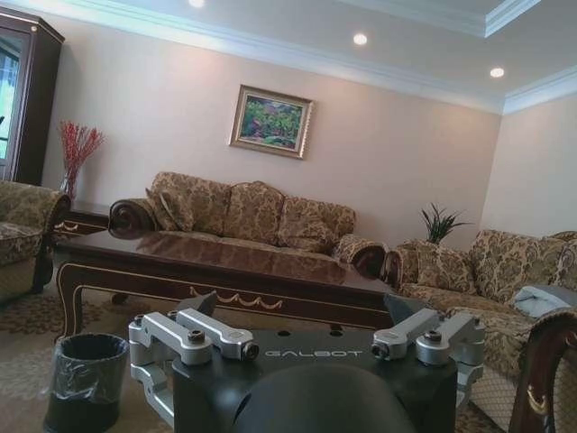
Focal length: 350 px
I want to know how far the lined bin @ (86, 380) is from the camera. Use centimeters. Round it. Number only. 111
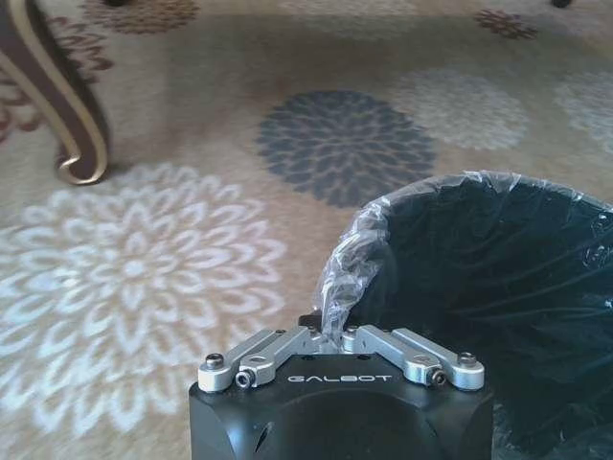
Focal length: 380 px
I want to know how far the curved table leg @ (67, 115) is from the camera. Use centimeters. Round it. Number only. 55
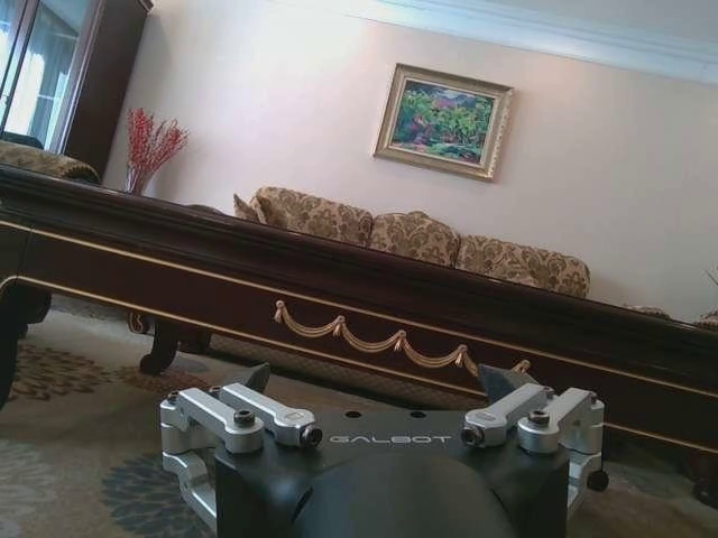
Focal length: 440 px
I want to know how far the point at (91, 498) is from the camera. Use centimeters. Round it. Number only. 72
